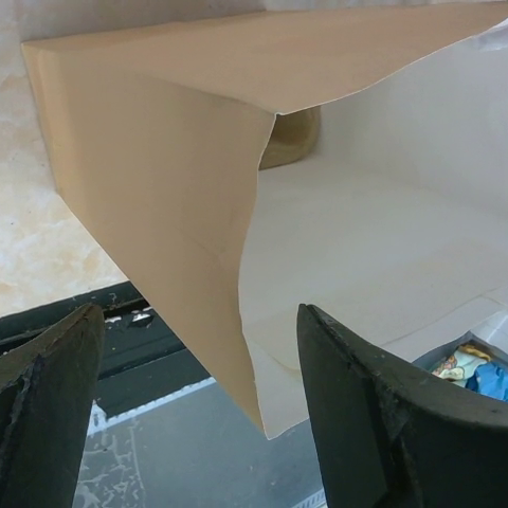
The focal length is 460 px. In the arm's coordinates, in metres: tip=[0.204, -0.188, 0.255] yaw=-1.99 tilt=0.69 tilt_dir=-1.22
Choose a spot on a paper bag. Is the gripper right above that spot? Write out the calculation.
Paper bag: at (442, 205)
Where the gripper would land: (199, 313)
Error right in the image ≈ 0.200 m
Error up in the image ≈ -0.006 m, ignoring height (the point only appears above the landing spot because of the viewpoint)
Image right, in the arm's axes = (cos(yaw), sin(yaw)) = (cos(-1.99), sin(-1.99)) = (-0.407, -0.913)
Image up, in the arm's axes = (-sin(yaw), cos(yaw)) = (0.913, -0.407)
Move = error right × image right + error up × image up = 0.200 × (-0.407, -0.913) + (-0.006) × (0.913, -0.407) = (-0.087, -0.180) m
Goal = tip + move = (0.204, -0.188) + (-0.087, -0.180) = (0.117, -0.368) m
Distance to move = √((-0.087)² + (-0.180)²) = 0.200 m
Lined up (within 0.02 m)? 0.200 ≥ 0.02, so no
